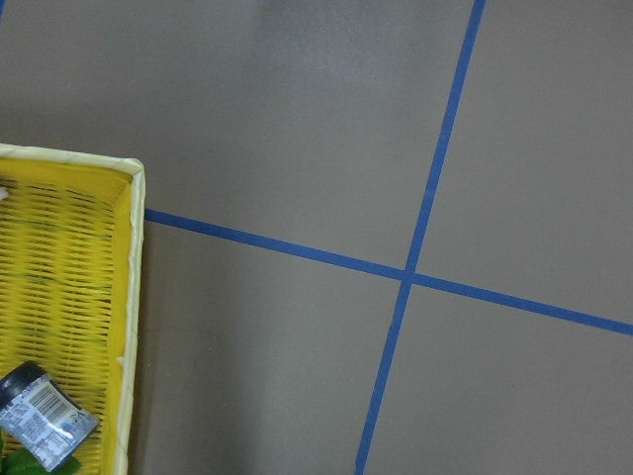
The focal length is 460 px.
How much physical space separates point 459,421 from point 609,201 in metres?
0.26

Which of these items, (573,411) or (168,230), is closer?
(168,230)

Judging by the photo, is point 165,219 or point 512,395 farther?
point 512,395

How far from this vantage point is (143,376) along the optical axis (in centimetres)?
40.7

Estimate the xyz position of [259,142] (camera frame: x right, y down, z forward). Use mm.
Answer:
(-51, -84, 409)

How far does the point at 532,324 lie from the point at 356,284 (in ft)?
0.58

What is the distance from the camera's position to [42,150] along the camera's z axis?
0.32m

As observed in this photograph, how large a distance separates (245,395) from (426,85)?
0.33 meters

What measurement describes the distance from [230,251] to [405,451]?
25.1 centimetres

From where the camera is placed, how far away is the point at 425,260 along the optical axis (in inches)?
16.82

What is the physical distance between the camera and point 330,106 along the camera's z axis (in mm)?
413

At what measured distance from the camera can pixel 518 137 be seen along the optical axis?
1.411 feet

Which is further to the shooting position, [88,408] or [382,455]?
[382,455]

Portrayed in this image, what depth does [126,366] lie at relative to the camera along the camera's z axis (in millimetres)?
335

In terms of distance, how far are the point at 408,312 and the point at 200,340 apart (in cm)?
19.3

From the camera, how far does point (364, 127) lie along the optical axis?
0.42m

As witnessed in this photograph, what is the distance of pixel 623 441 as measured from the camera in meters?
0.45

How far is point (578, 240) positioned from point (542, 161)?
84mm

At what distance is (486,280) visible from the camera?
43.3 centimetres

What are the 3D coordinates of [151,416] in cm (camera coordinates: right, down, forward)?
(-14.8, 16.2, 40.9)

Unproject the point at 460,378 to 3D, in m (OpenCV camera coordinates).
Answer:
(0.137, 0.136, 0.435)
